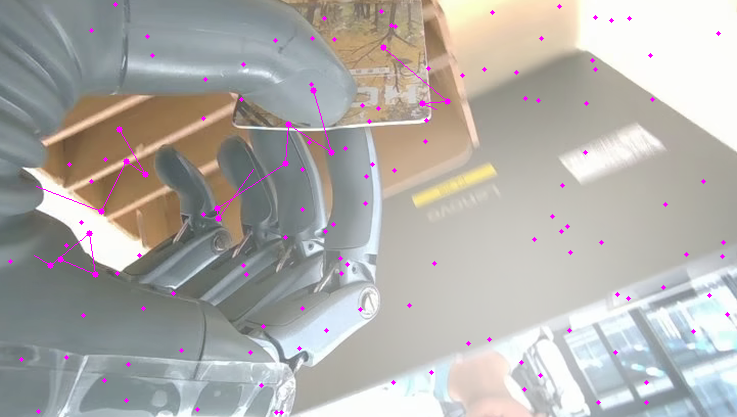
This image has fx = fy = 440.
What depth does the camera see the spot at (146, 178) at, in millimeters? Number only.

238

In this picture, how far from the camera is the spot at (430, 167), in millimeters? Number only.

246

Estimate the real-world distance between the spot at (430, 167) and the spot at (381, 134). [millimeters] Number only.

44

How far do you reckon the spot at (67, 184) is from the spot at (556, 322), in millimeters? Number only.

287

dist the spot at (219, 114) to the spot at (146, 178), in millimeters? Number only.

57

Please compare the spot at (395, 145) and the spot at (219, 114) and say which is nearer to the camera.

spot at (219, 114)

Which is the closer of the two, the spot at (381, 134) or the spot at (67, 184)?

spot at (67, 184)

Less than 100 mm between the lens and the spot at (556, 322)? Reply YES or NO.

NO.

